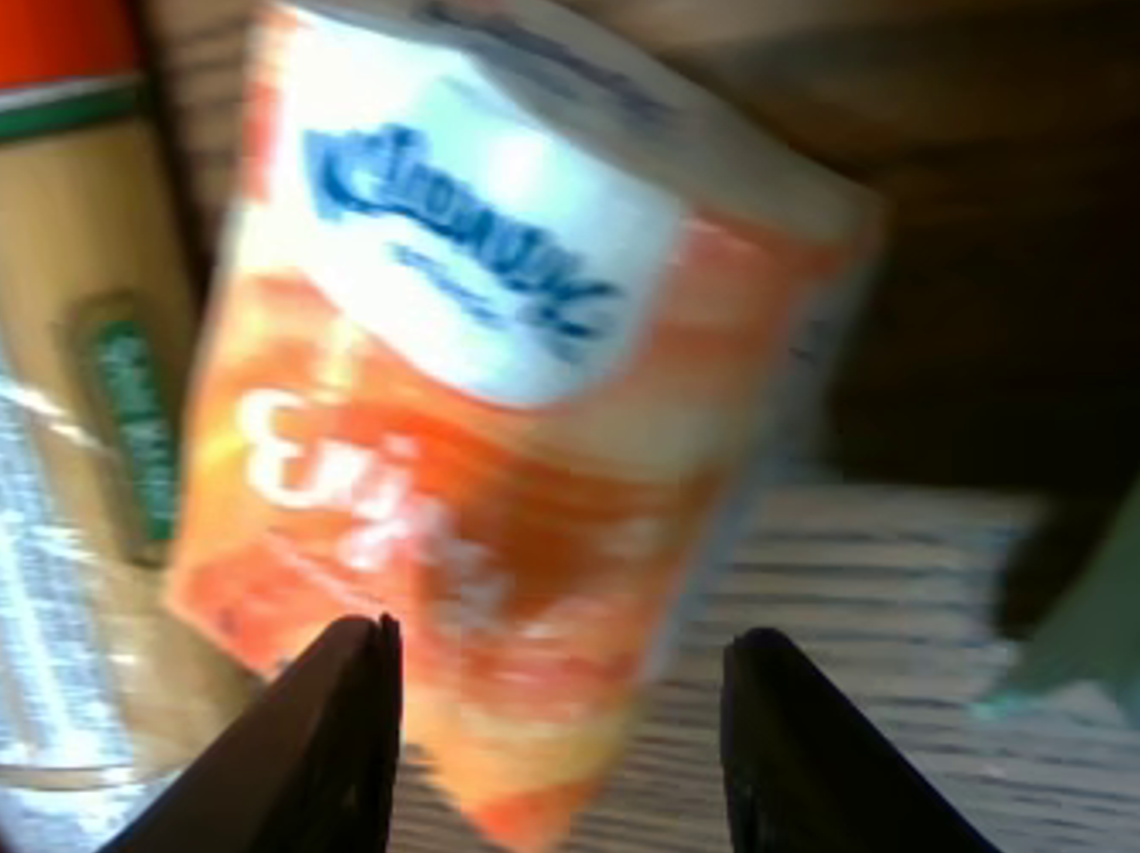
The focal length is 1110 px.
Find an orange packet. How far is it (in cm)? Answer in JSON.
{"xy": [544, 264], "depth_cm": 8.8}
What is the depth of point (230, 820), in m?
0.061
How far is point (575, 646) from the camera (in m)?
0.100
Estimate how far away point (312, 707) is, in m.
0.075
